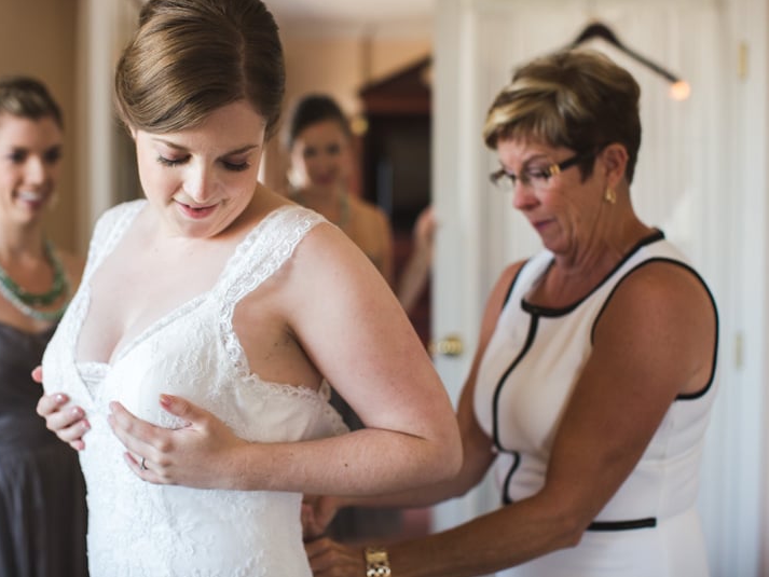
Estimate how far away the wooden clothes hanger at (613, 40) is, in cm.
244.9
